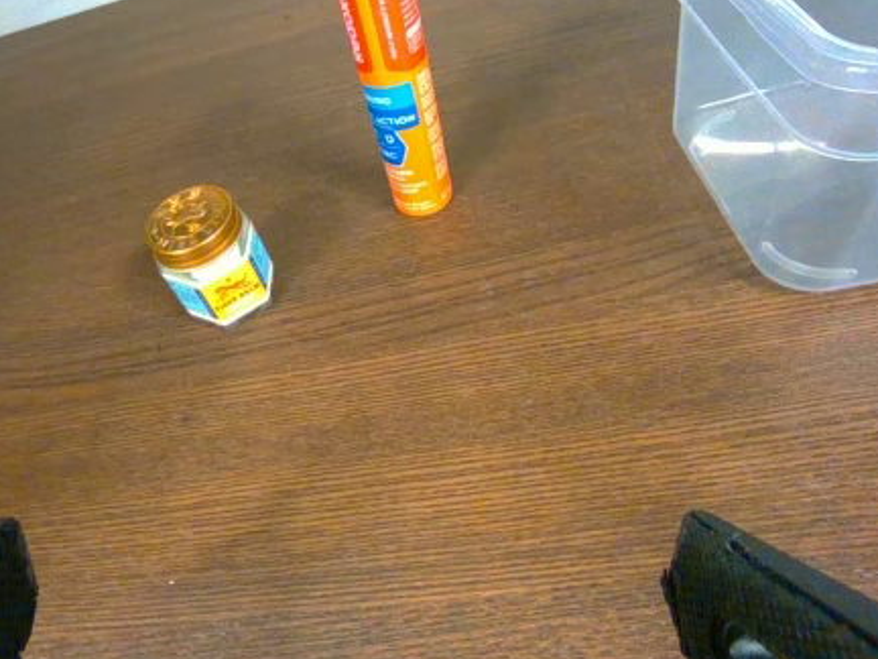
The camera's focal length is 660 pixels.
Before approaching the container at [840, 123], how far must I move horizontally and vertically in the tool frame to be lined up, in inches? right 5.2 in, then up 1.7 in
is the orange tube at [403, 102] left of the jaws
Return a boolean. false
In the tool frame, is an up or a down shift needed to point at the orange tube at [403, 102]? up
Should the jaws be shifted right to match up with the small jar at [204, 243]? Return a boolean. false
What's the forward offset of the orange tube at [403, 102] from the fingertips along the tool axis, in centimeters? 20.1 cm
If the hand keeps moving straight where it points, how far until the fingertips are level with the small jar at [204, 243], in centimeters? 17.7 cm
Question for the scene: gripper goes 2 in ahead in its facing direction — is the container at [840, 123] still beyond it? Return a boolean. true
